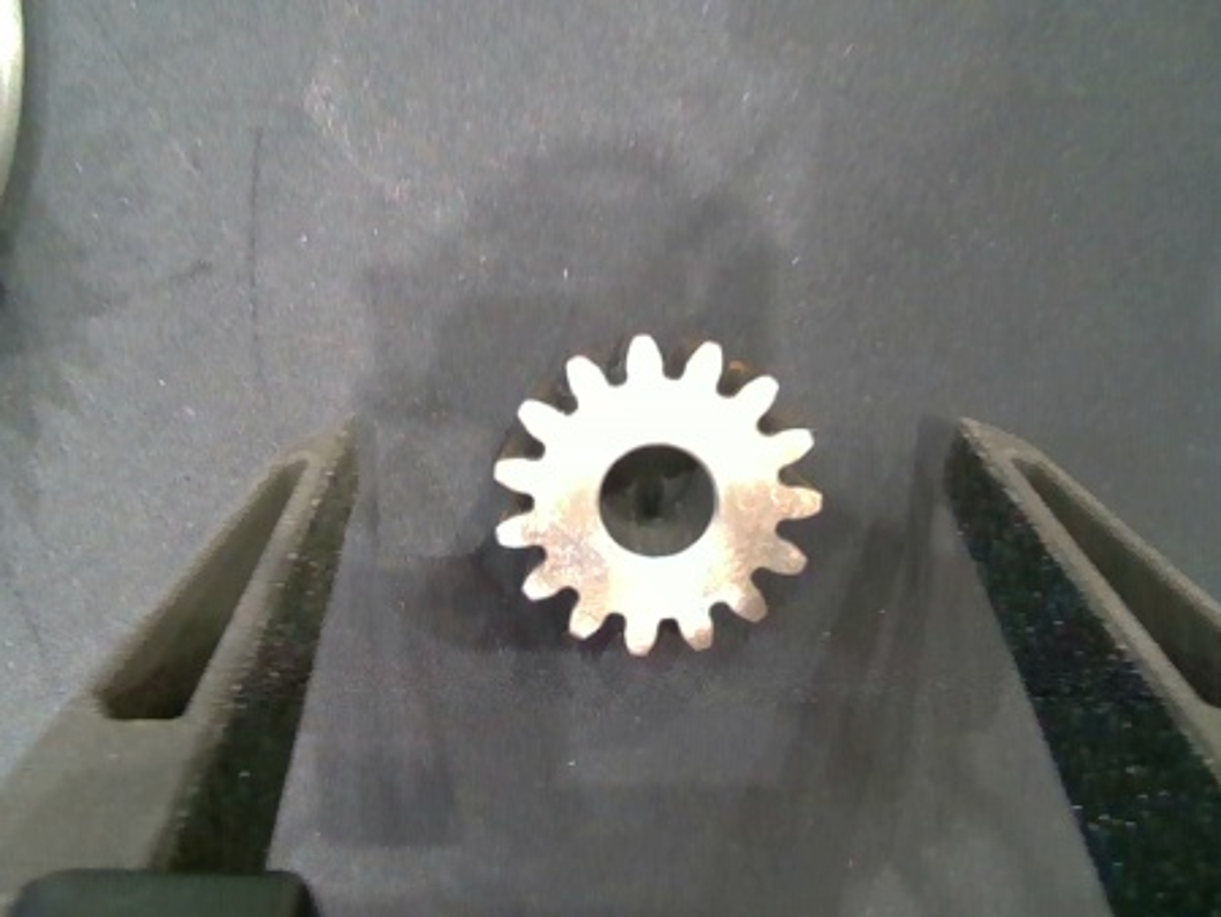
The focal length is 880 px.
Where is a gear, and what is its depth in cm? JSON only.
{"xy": [652, 416], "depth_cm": 11.3}
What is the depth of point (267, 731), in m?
0.09
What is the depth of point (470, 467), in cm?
13.7
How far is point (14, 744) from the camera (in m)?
0.15
